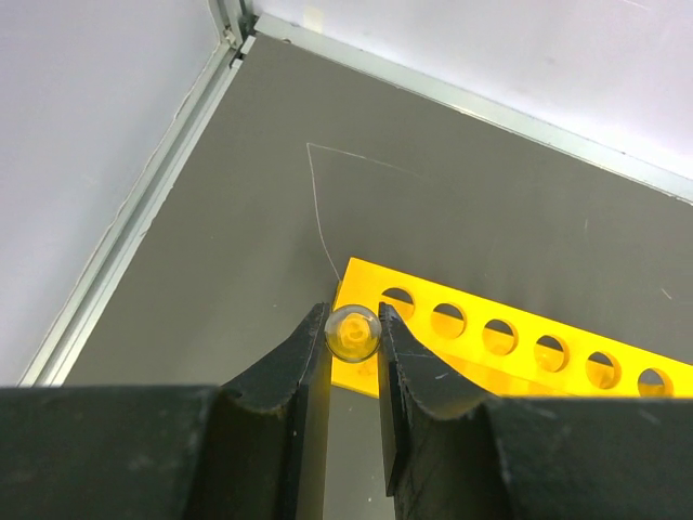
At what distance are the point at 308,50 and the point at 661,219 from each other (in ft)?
1.175

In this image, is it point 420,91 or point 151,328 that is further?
point 420,91

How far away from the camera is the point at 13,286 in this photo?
0.990ft

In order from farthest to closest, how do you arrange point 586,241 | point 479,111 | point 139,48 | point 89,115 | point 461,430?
1. point 479,111
2. point 586,241
3. point 139,48
4. point 89,115
5. point 461,430

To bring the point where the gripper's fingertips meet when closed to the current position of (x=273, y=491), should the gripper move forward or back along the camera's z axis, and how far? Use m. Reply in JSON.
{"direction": "back", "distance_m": 0.107}

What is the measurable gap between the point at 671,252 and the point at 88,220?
0.499m

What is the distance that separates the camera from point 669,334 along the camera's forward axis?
1.139 ft

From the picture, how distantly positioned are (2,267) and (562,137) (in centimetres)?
46.4

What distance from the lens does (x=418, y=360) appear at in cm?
9.4

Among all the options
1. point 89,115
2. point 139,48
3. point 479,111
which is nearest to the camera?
point 89,115

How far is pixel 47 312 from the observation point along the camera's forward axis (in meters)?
0.335

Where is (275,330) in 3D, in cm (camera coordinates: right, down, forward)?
(-6.0, 5.5, 33.0)

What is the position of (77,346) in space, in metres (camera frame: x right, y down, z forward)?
(-0.209, 0.065, 0.319)

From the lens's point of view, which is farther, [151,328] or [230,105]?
[230,105]

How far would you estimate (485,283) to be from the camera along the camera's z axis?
349 millimetres

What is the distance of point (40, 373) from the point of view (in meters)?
0.315

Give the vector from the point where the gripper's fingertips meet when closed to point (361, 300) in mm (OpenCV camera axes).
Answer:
(4, 4, 99)

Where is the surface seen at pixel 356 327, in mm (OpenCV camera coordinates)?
(1, 19, 120)

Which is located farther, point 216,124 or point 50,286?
point 216,124

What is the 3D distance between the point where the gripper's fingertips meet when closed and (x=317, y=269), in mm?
198

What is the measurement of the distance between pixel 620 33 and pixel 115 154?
40.1 cm

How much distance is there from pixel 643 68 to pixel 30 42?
1.370 feet

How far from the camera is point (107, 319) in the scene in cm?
32.5

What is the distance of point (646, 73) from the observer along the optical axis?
321 mm

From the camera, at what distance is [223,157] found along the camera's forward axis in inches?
14.34

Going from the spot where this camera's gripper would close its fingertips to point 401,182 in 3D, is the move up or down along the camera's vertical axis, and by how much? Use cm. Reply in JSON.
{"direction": "up", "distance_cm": 8.7}

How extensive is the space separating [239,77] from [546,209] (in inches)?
11.81
